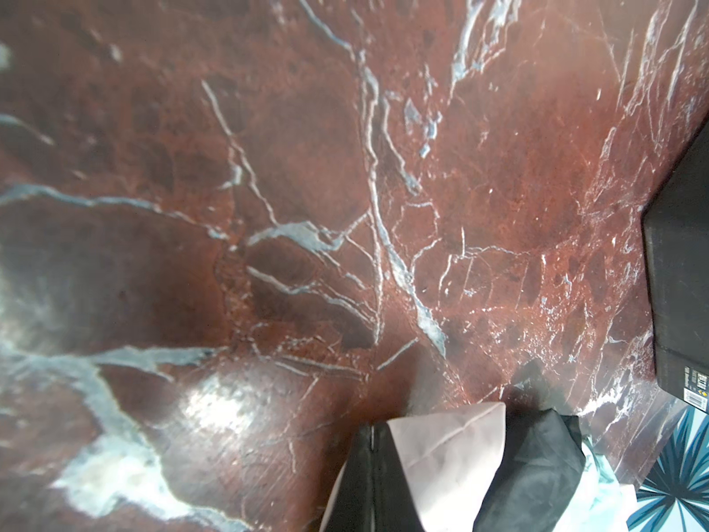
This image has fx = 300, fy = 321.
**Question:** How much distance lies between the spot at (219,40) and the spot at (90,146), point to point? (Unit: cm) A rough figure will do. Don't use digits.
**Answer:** three centimetres

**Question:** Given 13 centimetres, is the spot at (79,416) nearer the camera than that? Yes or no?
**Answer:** yes

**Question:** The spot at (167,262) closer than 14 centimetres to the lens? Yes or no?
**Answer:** yes

